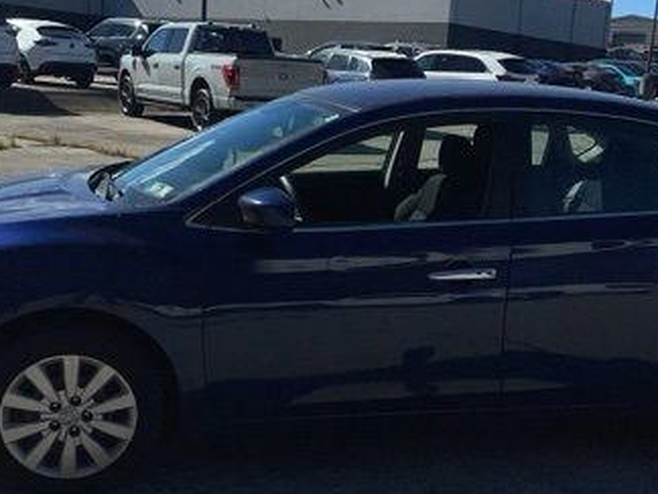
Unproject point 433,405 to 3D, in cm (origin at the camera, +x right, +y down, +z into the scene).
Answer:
(43, 65, 433)

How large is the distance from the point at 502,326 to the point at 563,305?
28 centimetres

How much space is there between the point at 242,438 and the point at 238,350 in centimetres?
48

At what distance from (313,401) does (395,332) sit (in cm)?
42

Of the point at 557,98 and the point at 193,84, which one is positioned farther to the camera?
the point at 193,84

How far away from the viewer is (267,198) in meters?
3.99

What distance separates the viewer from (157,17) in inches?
2673

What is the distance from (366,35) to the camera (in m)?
59.7

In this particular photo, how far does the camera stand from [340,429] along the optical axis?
4308 millimetres

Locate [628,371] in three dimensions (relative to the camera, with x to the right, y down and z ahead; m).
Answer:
(1.29, 0.53, 4.53)

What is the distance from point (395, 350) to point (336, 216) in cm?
63

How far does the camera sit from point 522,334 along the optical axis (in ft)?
14.3

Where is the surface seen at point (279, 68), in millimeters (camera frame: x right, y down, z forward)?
(-861, -3088, 18822)

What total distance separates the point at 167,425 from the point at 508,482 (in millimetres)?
1453

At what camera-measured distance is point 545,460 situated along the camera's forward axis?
4719mm

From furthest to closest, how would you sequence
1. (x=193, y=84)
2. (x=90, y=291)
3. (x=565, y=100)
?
1. (x=193, y=84)
2. (x=565, y=100)
3. (x=90, y=291)

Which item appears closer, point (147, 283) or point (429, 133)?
point (147, 283)

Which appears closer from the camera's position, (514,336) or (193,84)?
(514,336)

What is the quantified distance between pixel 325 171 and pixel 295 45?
59546 millimetres

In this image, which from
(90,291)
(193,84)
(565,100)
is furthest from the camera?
(193,84)

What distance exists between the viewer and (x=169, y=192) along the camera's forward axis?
14.4 feet

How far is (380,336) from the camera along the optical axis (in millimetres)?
4186

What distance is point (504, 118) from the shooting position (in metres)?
4.55
